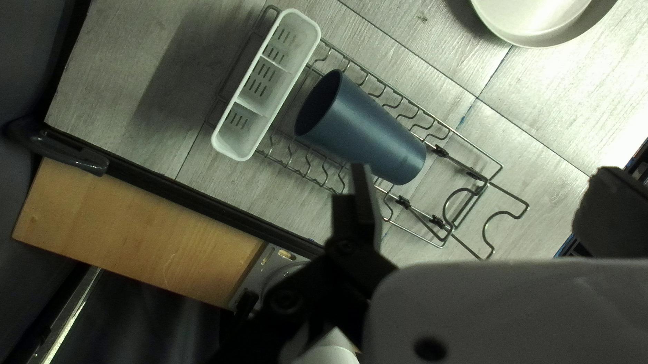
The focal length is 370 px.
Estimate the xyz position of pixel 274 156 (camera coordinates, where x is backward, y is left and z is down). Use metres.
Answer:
(-0.492, 0.065, -0.034)

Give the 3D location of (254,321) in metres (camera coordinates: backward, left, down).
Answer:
(-0.094, 0.017, 0.035)

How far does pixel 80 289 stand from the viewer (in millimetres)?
512

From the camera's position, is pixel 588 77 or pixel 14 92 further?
pixel 588 77

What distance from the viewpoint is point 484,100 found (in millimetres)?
524

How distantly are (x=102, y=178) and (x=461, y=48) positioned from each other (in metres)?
0.489

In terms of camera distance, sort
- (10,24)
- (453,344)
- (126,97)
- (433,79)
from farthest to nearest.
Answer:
(433,79)
(126,97)
(10,24)
(453,344)

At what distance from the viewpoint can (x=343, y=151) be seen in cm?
39.2

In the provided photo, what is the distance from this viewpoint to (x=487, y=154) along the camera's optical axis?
552 mm

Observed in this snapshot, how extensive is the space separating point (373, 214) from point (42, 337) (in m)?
0.505

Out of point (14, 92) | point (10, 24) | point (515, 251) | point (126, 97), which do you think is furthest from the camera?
point (515, 251)

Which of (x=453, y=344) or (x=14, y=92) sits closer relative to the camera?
(x=453, y=344)

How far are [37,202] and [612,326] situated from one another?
56.1cm

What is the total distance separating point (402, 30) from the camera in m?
0.468

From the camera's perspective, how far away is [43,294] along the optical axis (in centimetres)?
51.0

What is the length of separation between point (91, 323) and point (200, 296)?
0.460 feet

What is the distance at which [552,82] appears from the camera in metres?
0.534

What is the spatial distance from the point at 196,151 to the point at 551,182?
1.768ft

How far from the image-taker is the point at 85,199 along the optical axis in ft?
1.530

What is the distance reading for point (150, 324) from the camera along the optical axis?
541 mm

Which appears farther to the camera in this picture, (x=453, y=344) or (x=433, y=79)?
(x=433, y=79)

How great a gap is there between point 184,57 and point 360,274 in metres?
0.411

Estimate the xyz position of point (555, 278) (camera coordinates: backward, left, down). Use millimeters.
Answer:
(-76, -48, 20)
